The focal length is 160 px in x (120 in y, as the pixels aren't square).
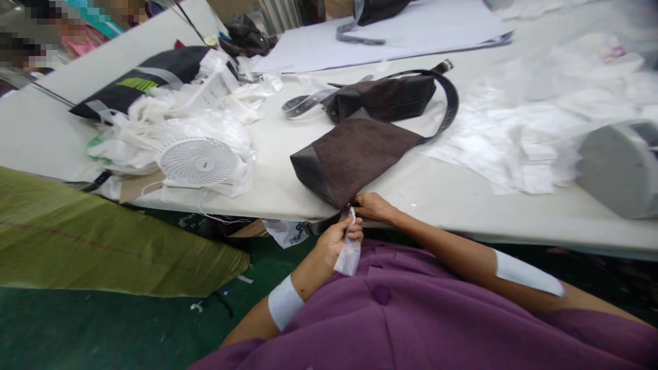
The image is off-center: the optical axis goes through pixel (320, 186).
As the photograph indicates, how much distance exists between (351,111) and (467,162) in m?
0.377

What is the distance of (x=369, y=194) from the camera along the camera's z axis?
33.4 cm

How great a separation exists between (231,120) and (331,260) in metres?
0.630

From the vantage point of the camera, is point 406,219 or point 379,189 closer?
point 406,219

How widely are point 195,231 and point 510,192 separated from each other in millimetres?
2043

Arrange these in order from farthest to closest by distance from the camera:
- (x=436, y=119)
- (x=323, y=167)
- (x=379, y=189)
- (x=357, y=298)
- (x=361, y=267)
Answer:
(x=436, y=119), (x=379, y=189), (x=323, y=167), (x=361, y=267), (x=357, y=298)

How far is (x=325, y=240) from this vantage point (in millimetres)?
298

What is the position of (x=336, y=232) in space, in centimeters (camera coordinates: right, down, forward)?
(3.1, 11.7, 30.9)

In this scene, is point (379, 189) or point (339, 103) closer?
point (379, 189)

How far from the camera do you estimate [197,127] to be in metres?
0.501

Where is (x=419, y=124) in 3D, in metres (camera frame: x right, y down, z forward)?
(0.299, -0.249, 0.482)

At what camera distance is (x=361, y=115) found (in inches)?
15.99

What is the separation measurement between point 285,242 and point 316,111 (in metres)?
0.952

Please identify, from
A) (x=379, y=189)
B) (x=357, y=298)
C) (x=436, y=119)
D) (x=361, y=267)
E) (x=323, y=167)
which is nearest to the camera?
(x=357, y=298)

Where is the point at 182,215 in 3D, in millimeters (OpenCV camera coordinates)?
(-1316, 355, 1540)

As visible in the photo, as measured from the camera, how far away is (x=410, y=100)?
0.461m

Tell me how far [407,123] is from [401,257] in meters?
0.495

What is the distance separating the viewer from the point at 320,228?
1.227 ft

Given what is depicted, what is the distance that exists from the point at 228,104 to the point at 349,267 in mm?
978

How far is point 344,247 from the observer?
282 mm

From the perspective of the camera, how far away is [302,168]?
35.7 cm

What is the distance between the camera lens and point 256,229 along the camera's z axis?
1.041 m

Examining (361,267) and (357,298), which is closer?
(357,298)
